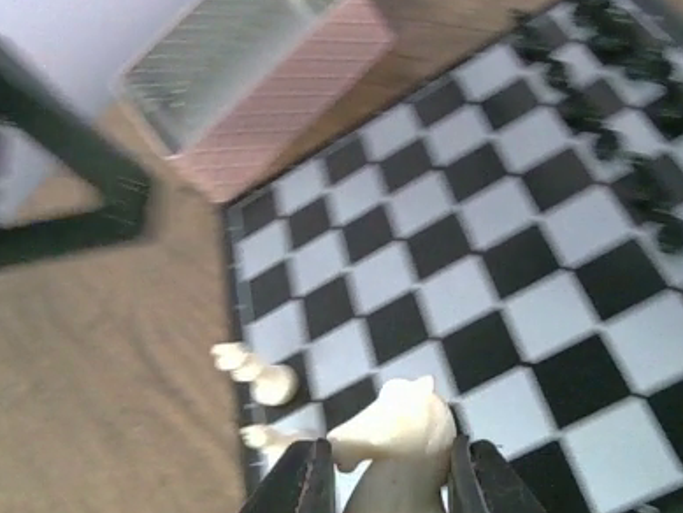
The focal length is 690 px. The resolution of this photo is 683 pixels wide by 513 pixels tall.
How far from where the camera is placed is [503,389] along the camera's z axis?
0.895 feet

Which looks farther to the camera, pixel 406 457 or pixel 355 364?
pixel 355 364

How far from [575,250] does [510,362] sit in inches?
2.23

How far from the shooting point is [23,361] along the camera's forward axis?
505mm

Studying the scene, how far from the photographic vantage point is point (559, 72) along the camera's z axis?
341 mm

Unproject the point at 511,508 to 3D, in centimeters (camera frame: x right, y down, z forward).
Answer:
(1.8, 2.6, 7.1)

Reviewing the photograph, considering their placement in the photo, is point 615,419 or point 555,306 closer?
point 615,419

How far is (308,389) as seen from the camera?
326 millimetres

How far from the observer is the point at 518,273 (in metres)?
0.297

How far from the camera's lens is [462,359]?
0.951ft

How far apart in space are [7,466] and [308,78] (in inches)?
12.37

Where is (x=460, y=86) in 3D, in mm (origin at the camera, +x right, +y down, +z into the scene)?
(68, -97, 384)

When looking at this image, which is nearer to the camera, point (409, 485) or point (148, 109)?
point (409, 485)

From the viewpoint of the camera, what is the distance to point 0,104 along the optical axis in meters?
0.157

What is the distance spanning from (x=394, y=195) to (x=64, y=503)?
256mm

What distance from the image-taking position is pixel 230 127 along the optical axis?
1.452ft

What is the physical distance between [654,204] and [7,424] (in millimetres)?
425
